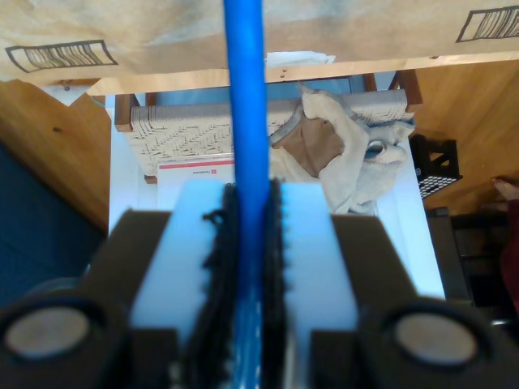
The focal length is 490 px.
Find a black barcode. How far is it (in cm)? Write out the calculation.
Pixel: (87, 53)
Opposite edges: (11, 60), (108, 52)
Apparent size = sqrt((108 - 11)^2 + (60 - 52)^2) = 97 px
Real size: about 8.0 cm
Depth = focal length * real size / apparent size = 490 * 8.0 / 97 = 40.4 cm
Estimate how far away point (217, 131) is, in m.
1.472
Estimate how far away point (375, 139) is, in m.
1.472
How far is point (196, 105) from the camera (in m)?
1.406
